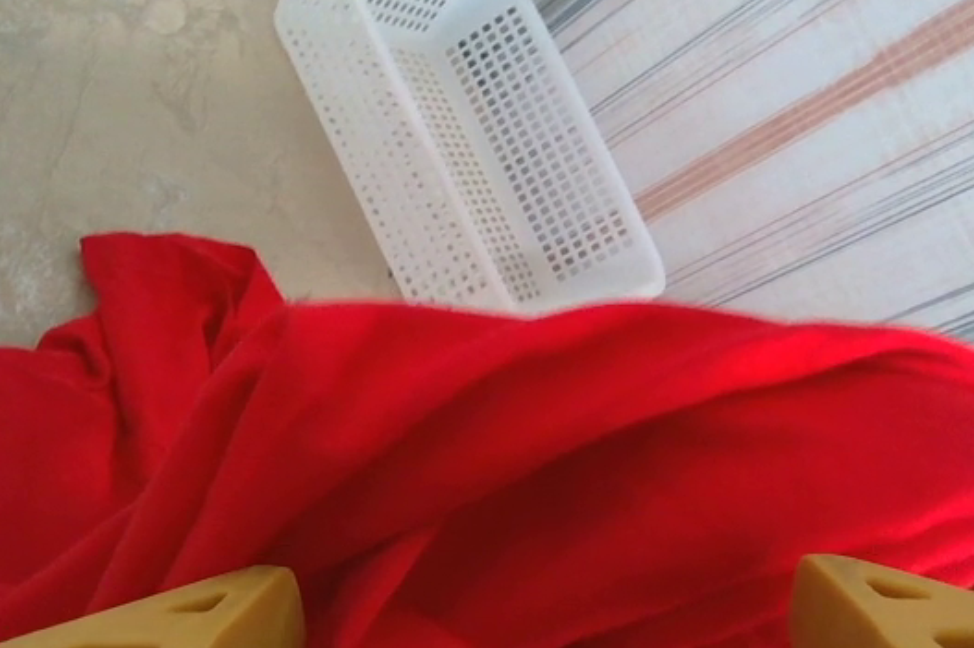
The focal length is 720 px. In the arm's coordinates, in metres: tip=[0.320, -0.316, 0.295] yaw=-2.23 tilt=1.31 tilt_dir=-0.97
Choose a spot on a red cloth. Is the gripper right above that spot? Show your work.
Red cloth: pixel (544, 527)
Going straight down, the gripper lands at: (479, 610)
Gap right in the picture ≈ 0.004 m
Gap up in the picture ≈ 0.012 m
Picture right, in the arm's axes = (cos(yaw), sin(yaw)) = (cos(-2.23), sin(-2.23)) = (-0.612, -0.790)
Picture up, in the arm's axes = (-sin(yaw), cos(yaw)) = (0.790, -0.612)
Move = gap right * picture right + gap up * picture up = 0.004 * (-0.612, -0.790) + 0.012 * (0.790, -0.612) = (0.007, -0.011) m
New position = tip + move = (0.320, -0.316) + (0.007, -0.011) = (0.327, -0.327) m
Distance to move = sqrt(0.007^2 + (-0.011)^2) = 0.013 m
Lined up (within 0.02 m)? 0.013 < 0.02, so yes
